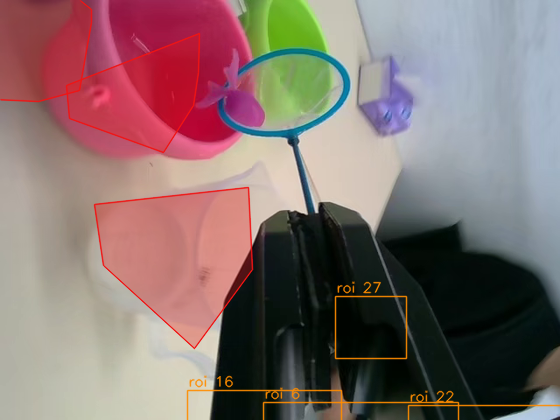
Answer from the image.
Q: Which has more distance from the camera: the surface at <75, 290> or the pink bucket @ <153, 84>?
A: pink bucket @ <153, 84>
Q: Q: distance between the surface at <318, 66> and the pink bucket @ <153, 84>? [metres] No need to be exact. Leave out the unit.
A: 0.13
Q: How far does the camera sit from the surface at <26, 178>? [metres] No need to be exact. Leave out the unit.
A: 0.20
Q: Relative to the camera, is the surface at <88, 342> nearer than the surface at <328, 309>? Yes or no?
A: no
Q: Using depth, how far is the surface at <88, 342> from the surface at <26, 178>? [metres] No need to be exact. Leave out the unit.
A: 0.11
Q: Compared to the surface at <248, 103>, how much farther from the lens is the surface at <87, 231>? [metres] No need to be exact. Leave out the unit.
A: 0.03
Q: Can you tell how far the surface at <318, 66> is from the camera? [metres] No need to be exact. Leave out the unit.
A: 0.20
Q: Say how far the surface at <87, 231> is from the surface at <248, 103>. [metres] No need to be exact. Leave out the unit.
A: 0.14
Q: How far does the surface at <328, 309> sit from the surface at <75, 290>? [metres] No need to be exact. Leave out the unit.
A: 0.22
